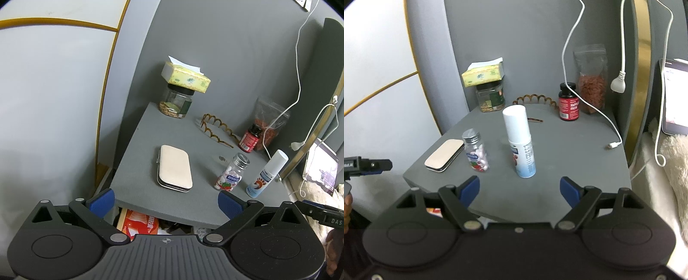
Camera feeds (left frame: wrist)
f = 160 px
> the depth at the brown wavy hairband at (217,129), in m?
0.553 m.
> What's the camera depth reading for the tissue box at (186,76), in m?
0.404 m.
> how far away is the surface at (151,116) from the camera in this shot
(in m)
0.460 m.
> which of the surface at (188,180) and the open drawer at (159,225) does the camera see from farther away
The open drawer at (159,225).
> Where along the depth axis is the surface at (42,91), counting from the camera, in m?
0.173 m.
